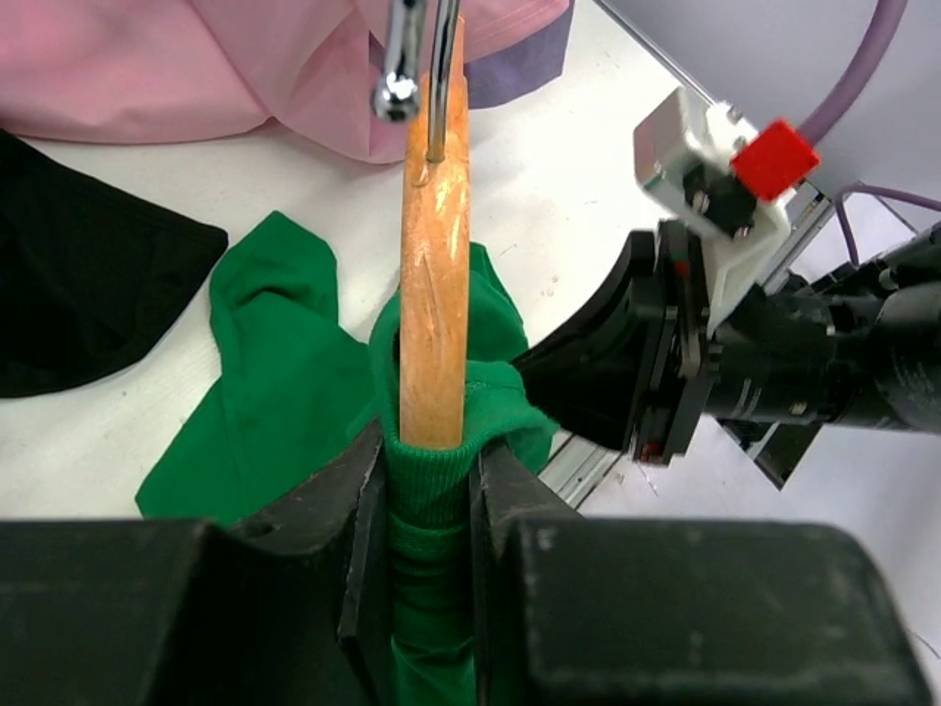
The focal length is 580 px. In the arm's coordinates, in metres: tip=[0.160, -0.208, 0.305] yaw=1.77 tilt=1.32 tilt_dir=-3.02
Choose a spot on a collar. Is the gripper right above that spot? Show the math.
Collar: at (430, 487)
Going straight down, the gripper lands at: (339, 545)
Error right in the picture ≈ -0.011 m (measured parallel to the ground, though from here the point appears right of the landing spot)
Error up in the picture ≈ -0.024 m (measured parallel to the ground, though from here the point appears above the landing spot)
Picture right, in the arm's axes = (cos(yaw), sin(yaw)) = (cos(1.77), sin(1.77)) = (-0.198, 0.980)
Picture up, in the arm's axes = (-sin(yaw), cos(yaw)) = (-0.980, -0.198)
Move = error right × picture right + error up × picture up = -0.011 × (-0.198, 0.980) + (-0.024) × (-0.980, -0.198) = (0.026, -0.006) m
Goal = tip + move = (0.160, -0.208) + (0.026, -0.006) = (0.186, -0.214) m
Length of the move = √(0.026² + (-0.006)²) = 0.027 m
Lined up (within 0.02 m)? 0.027 ≥ 0.02, so no
